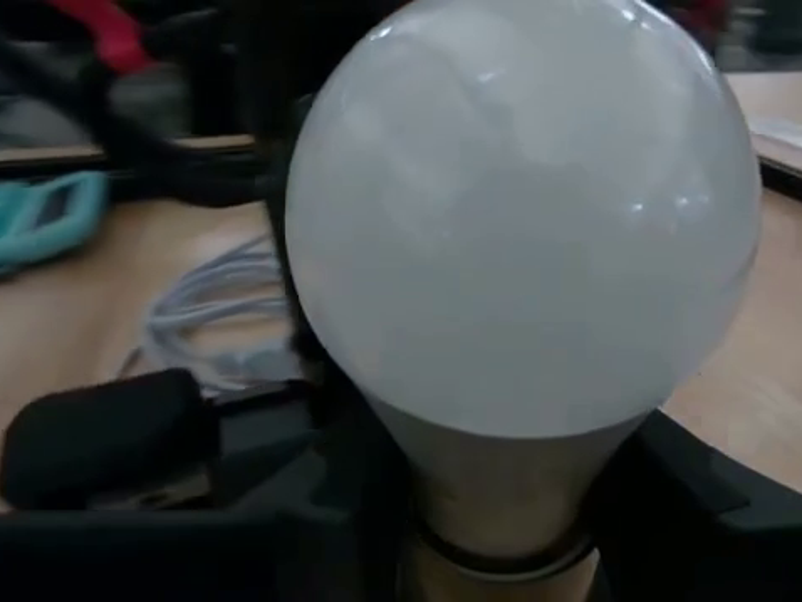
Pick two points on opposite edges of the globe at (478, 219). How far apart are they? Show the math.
True span: about 5.5 cm
Edges: (286, 219), (759, 219)
Apparent span = 759 - 286 = 473 px
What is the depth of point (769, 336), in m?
0.283
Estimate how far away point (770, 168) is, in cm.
48.1
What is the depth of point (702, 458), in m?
0.071
